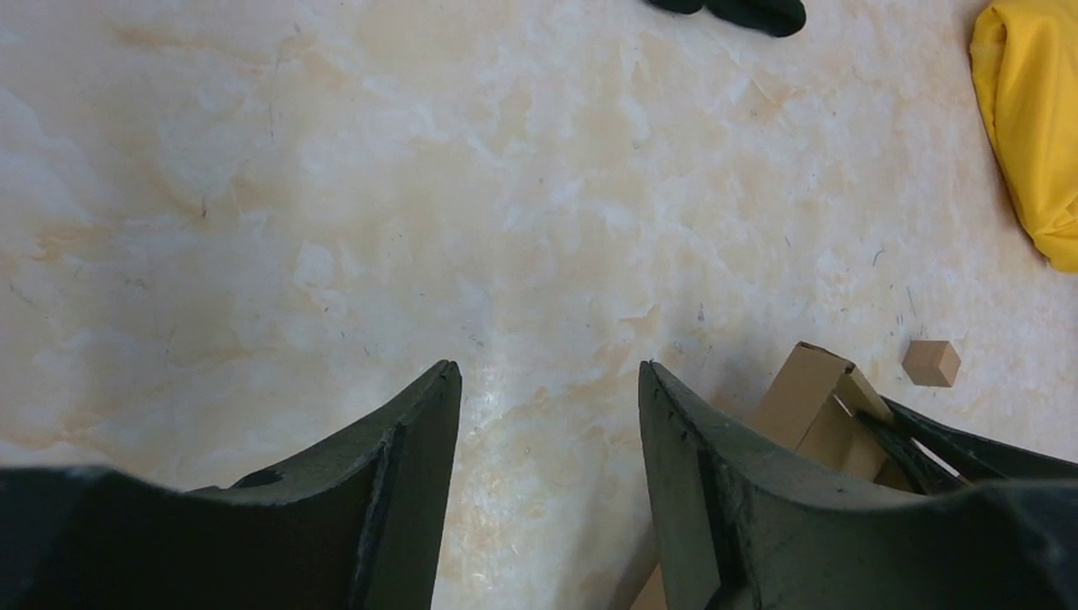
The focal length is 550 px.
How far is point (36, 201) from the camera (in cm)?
16.6
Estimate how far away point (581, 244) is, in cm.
26.8
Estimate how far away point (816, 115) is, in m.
0.371
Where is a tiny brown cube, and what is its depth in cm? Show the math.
Position in the image: (932, 362)
Edge pixels: (930, 385), (932, 340)
Size in the image = sqrt((932 - 930)^2 + (385 - 340)^2) = 45 px
Real size ≈ 3.3 cm
Distance = focal length * real size / size in the image = 550 * 3.3 / 45 = 40.3 cm
